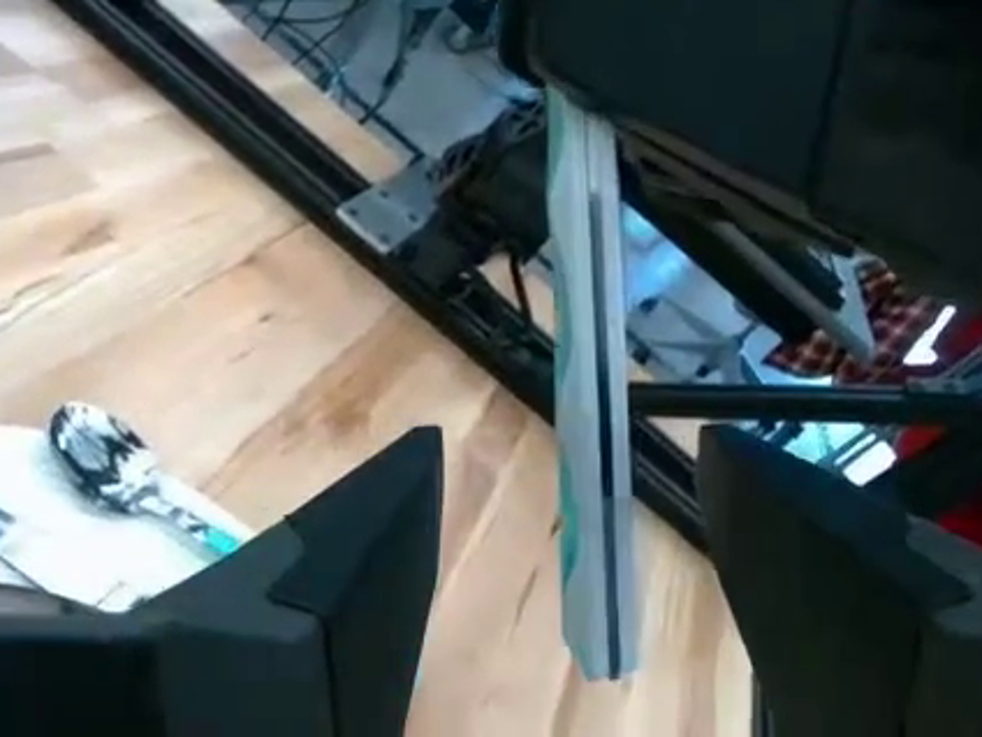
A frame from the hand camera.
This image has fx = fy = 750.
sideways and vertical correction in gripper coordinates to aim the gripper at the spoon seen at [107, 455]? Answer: 188 mm to the left / 113 mm down
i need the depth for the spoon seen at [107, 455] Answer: 334 mm
